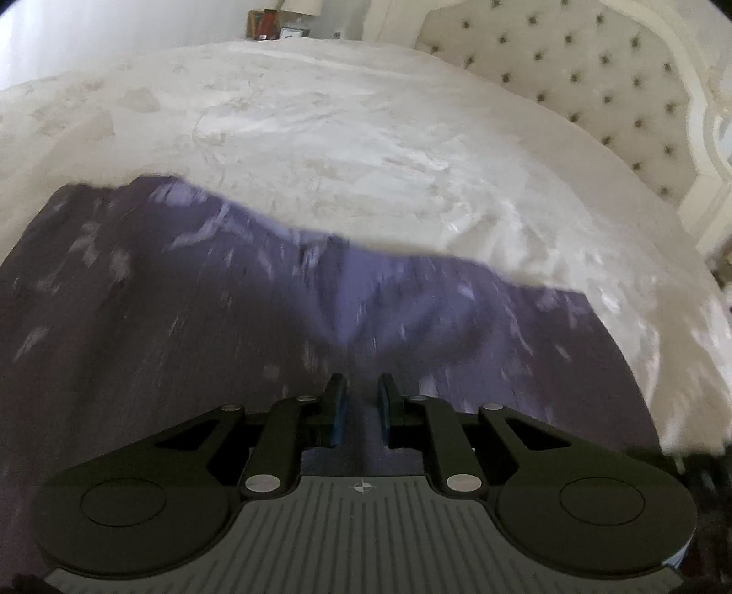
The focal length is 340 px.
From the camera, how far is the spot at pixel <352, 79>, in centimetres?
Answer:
61.2
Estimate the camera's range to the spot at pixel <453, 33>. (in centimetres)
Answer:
97.3
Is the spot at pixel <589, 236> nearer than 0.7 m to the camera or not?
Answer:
Yes.
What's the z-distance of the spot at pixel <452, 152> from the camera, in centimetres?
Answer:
47.1
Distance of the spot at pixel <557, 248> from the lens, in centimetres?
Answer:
36.8
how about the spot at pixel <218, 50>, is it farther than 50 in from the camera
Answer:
No.
